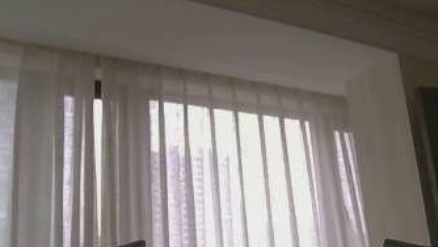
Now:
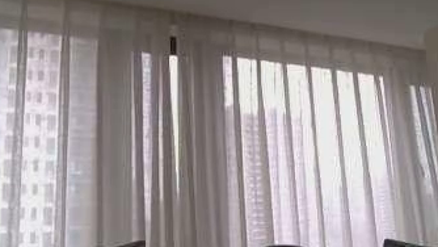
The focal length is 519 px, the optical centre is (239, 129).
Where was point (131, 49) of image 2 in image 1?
[53, 91]
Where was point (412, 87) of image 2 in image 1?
[336, 132]
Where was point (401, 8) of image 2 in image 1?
[324, 57]
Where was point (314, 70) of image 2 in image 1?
[241, 115]
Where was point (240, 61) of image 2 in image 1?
[167, 105]
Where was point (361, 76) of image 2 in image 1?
[287, 121]
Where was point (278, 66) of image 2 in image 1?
[205, 110]
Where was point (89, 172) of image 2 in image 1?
[3, 219]
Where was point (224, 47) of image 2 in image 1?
[151, 92]
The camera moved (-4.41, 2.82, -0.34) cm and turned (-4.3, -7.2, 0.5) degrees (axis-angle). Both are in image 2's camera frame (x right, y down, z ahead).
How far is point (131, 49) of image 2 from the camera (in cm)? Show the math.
Match in image 1: (53, 91)
Lens distortion: small
Without the rotation = (53, 91) rotated by (4.3, 7.2, -0.5) degrees = (122, 55)
Parallax in x = 122 - 131 = -9 px, too small to triangulate
Estimated depth ≈ 265.8 cm
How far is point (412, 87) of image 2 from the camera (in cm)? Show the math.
Match in image 1: (336, 132)
Lens distortion: small
Without the rotation = (336, 132) rotated by (4.3, 7.2, -0.5) degrees = (406, 91)
Parallax in x = 406 - 412 = -6 px, too small to triangulate
Estimated depth ≈ 344.4 cm
